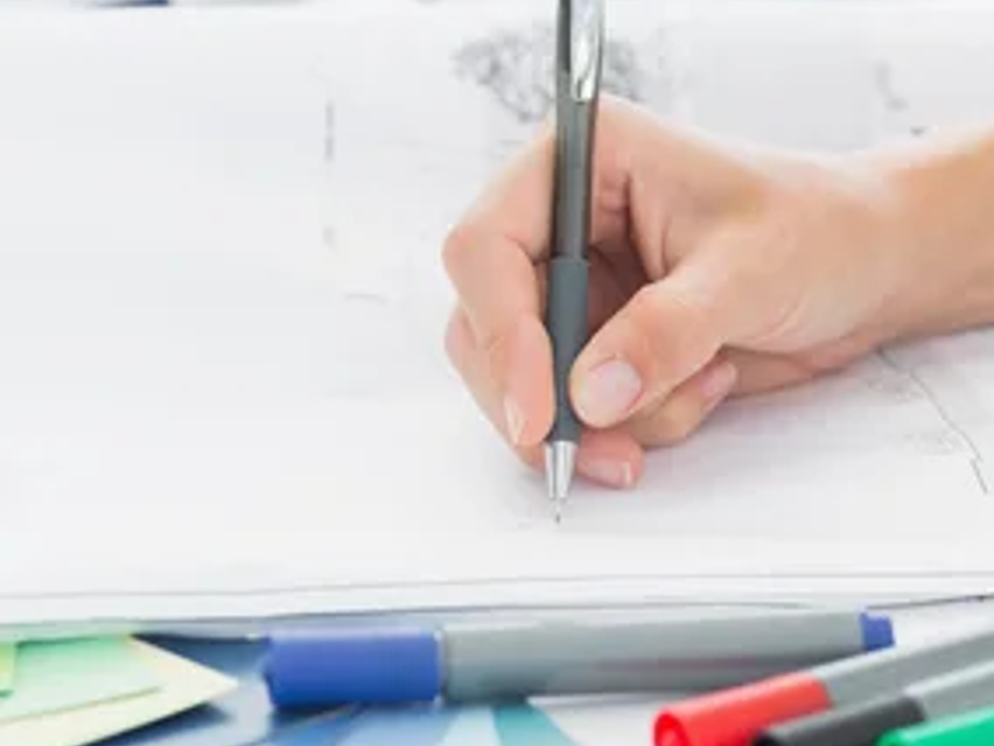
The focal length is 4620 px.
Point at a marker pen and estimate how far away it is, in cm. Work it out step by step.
Position in the image: (551, 656)
Edge pixels: (264, 670), (894, 635)
Size in the image = √((894 − 264)² + (670 − 635)²) = 631 px
Actual size ≈ 13.0 cm
Distance = focal length × actual size / size in the image = 4620 × 13.0 / 631 = 95.2 cm
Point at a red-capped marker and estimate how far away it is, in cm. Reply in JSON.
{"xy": [869, 677], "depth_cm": 93.2}
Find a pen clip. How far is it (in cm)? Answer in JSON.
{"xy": [586, 12], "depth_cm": 104.3}
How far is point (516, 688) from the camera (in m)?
0.952
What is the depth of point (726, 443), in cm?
109.1
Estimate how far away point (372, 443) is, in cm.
106.9
